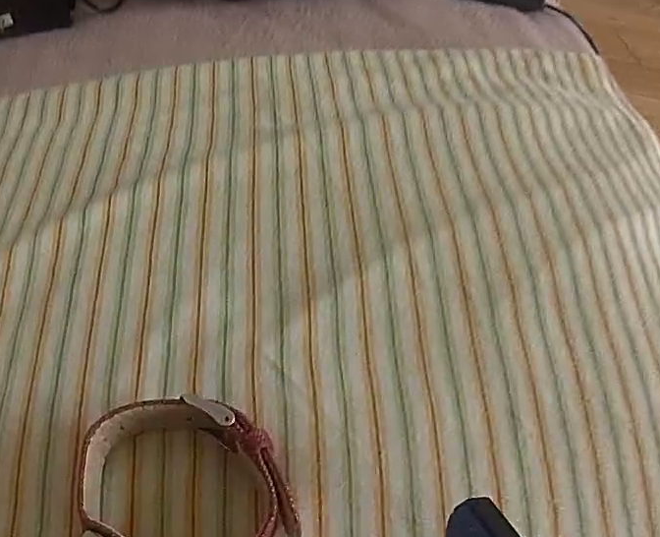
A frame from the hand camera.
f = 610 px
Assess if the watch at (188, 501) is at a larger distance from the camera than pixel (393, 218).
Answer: no
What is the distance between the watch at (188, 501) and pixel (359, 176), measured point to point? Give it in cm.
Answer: 14.1 cm
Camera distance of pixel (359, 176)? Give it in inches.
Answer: The depth is 9.5 in.
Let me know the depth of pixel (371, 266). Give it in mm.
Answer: 213 mm, roughly.
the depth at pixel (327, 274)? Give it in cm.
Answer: Around 21.1 cm.
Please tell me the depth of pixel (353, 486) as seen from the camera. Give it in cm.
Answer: Around 16.8 cm.
